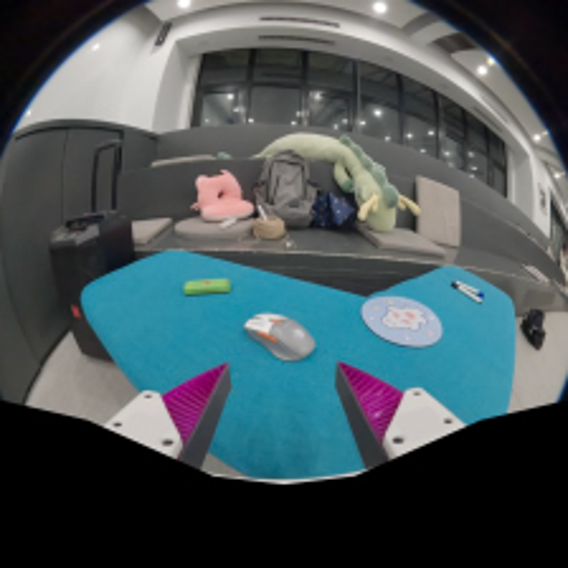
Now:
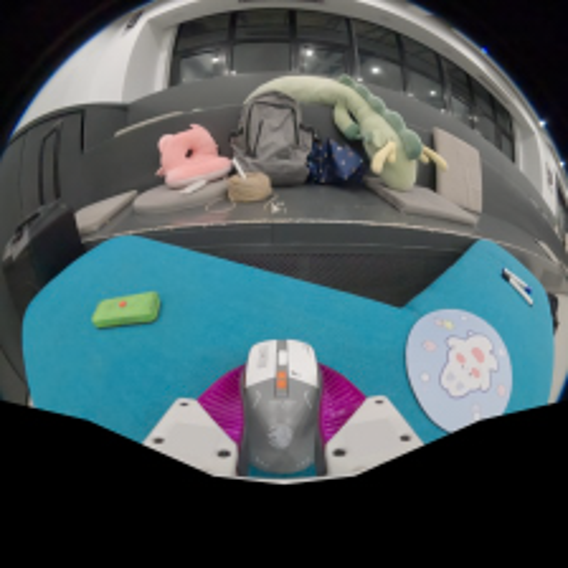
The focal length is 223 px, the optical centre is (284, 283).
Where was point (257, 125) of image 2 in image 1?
[275, 179]
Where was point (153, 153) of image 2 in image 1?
[189, 189]
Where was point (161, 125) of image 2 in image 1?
[195, 165]
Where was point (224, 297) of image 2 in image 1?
[266, 285]
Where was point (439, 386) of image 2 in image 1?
[381, 322]
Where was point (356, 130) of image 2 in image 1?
[350, 185]
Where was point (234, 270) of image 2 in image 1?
[269, 274]
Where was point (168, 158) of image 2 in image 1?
[204, 196]
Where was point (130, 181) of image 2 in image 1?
[166, 209]
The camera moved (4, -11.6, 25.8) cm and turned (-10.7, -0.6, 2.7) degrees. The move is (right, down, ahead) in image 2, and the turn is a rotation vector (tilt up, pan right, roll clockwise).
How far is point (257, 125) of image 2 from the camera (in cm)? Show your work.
Match in image 1: (275, 179)
Lens distortion: too large to triangulate
Depth by eye ≈ 71.1 cm
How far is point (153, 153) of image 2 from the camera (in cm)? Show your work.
Match in image 1: (189, 189)
Lens distortion: too large to triangulate
Depth by eye ≈ 82.6 cm
